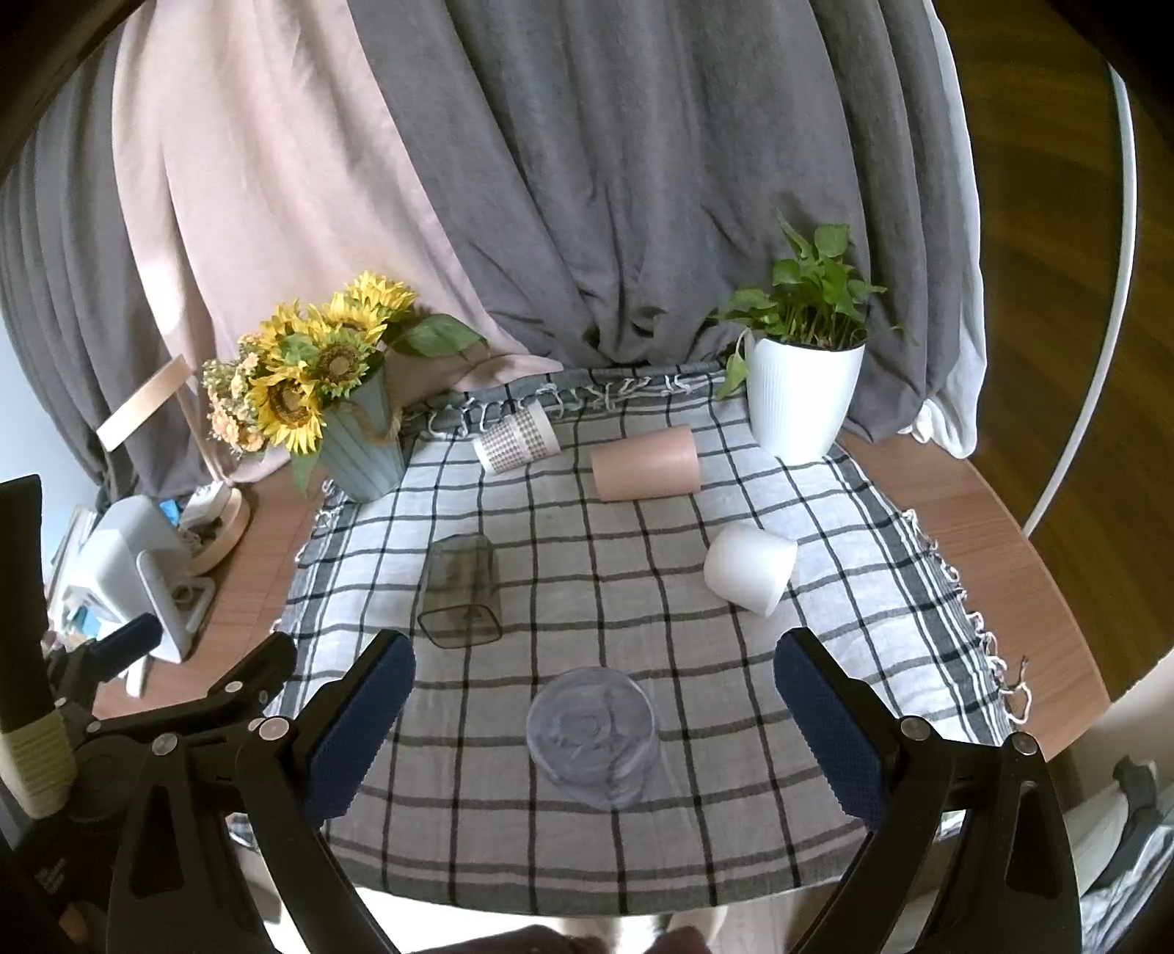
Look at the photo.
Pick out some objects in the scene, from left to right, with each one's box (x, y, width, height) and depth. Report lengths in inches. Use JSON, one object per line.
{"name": "yellow sunflower bouquet", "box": [203, 272, 281, 203], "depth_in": 14.0}
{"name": "checkered tablecloth", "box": [276, 373, 732, 542], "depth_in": 10.7}
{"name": "gray transparent cup", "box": [417, 534, 85, 115], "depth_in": 13.5}
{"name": "patterned paper cup", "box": [473, 400, 88, 74], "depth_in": 20.5}
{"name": "clear plastic cup", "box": [526, 667, 134, 143], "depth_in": 7.9}
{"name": "pink cup", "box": [592, 426, 109, 76], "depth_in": 17.7}
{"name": "white cup", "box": [704, 522, 94, 95], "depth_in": 13.4}
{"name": "green potted plant", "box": [710, 216, 176, 249], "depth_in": 15.8}
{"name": "white plant pot", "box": [747, 335, 117, 130], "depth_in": 17.2}

